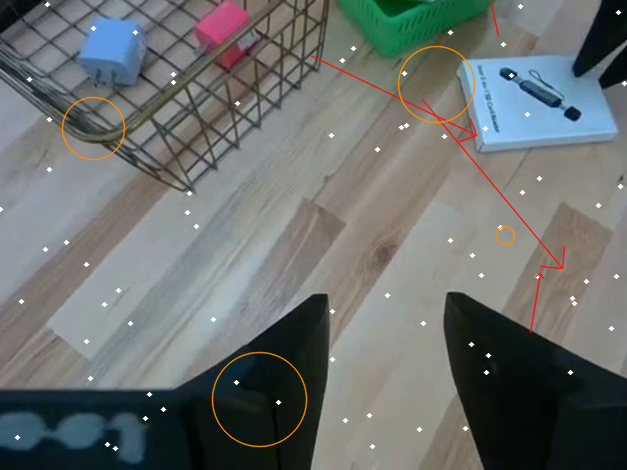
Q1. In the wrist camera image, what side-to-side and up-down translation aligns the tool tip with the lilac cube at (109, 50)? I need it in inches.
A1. Left 8.2 inches / up 3.3 inches

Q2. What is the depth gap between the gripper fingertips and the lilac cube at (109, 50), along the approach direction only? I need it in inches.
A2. 10.6 inches

